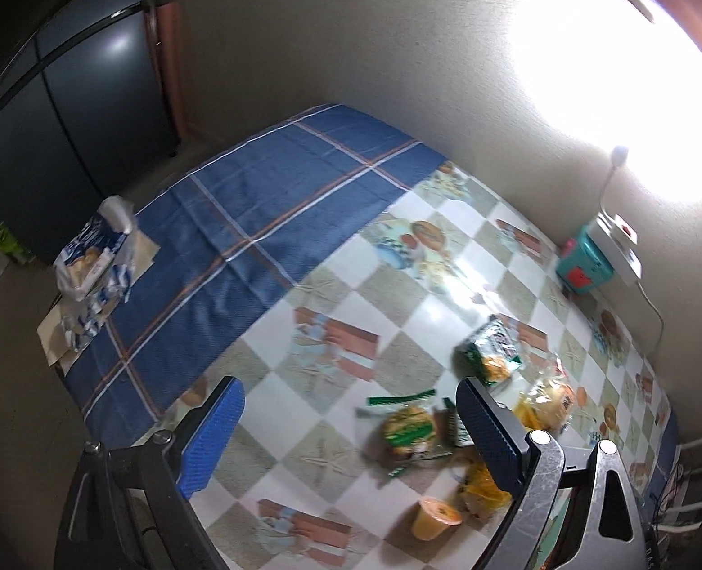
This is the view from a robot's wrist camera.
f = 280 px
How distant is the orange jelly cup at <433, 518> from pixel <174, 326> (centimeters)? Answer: 33.1
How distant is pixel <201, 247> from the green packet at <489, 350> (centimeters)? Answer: 36.3
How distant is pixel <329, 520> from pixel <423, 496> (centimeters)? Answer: 9.7
